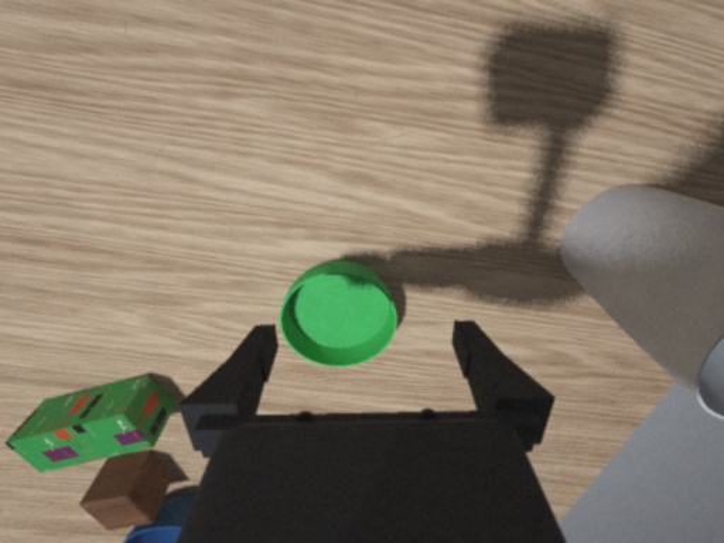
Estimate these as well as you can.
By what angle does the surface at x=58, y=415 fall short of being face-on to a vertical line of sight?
90°

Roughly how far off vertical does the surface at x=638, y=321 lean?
1°

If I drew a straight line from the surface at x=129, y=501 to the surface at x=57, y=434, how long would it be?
8 cm

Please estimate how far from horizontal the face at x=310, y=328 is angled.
1°

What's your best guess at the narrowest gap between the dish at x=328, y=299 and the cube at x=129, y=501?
18 cm

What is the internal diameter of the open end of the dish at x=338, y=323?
7 cm

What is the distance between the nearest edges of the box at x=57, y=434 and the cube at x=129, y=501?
4 cm

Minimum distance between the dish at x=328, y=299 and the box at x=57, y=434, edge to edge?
11 cm

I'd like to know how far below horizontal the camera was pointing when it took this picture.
61°

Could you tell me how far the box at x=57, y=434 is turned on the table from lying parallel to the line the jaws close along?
15°

